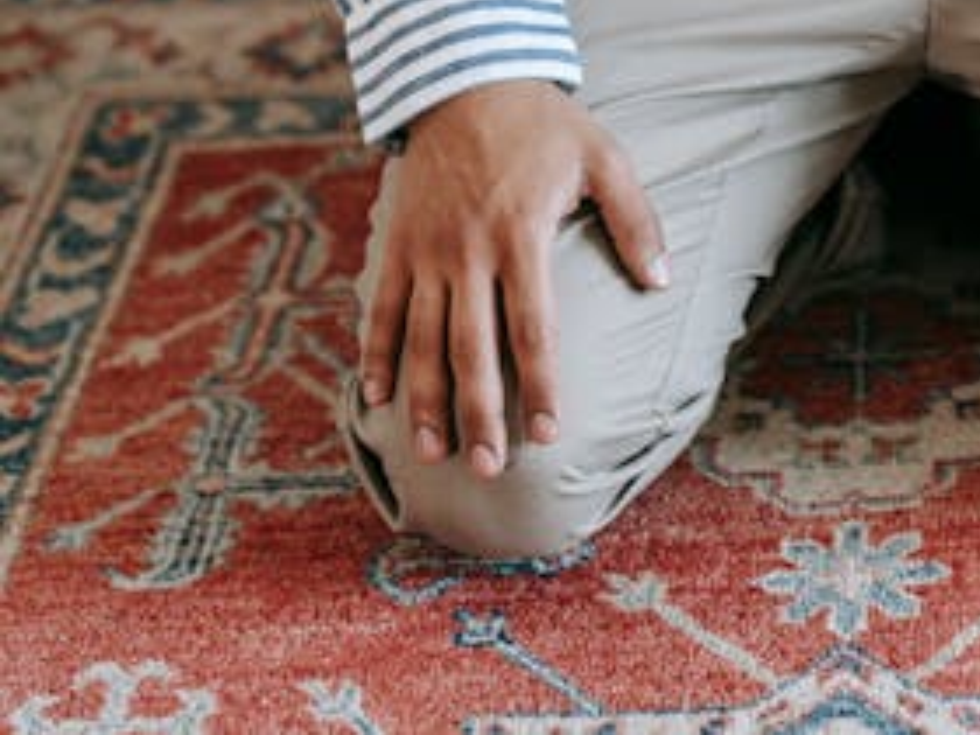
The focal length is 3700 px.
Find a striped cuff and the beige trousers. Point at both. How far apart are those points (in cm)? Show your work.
Striped cuff: at (456, 40), depth ≈ 171.6 cm
Beige trousers: at (785, 138), depth ≈ 183.4 cm
Gap in the image plane ≈ 15.6 cm
Depth gap = 183.4 - 171.6 = 11.8 cm
Straight-line distance = √(gap in the image plane² + depth gap²) = √(15.6² + 11.8²) = 19.6 cm
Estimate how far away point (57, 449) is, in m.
1.892
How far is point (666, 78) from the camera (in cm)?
180.9
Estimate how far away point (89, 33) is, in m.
2.284
